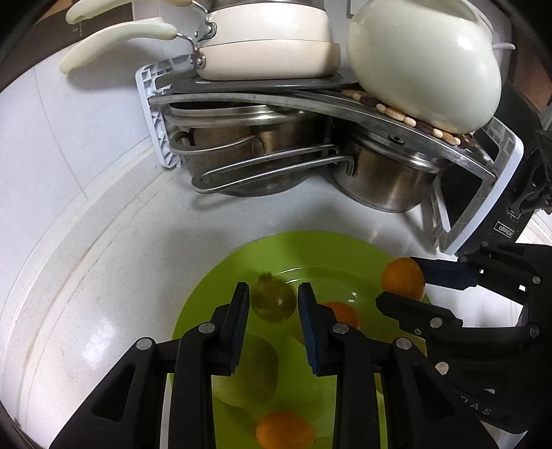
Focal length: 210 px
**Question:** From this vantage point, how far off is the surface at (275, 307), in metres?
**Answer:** roughly 0.109 metres

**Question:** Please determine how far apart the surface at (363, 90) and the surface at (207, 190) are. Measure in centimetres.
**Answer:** roughly 17.0 centimetres

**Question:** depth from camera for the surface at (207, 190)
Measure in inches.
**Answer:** roughly 6.1 inches

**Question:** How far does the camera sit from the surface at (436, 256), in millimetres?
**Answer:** roughly 201 millimetres

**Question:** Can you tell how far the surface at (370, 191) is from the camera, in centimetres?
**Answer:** roughly 22.8 centimetres

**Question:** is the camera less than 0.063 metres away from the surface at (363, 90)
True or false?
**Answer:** false

